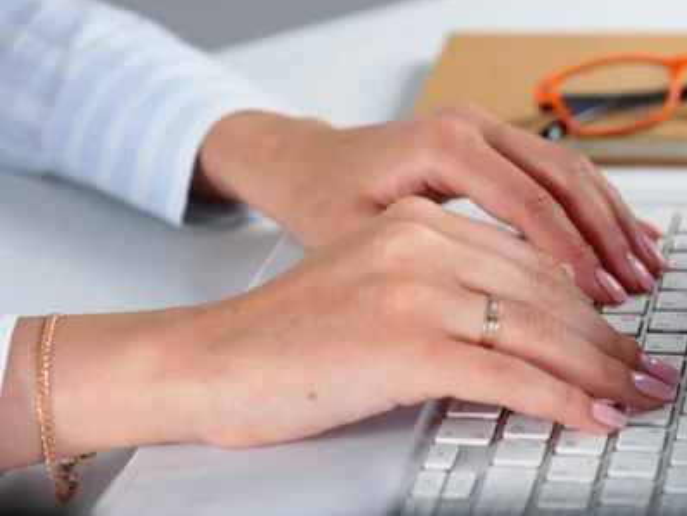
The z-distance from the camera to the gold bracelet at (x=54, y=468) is 0.712 meters.
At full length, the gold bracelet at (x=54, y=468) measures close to 0.064 meters.
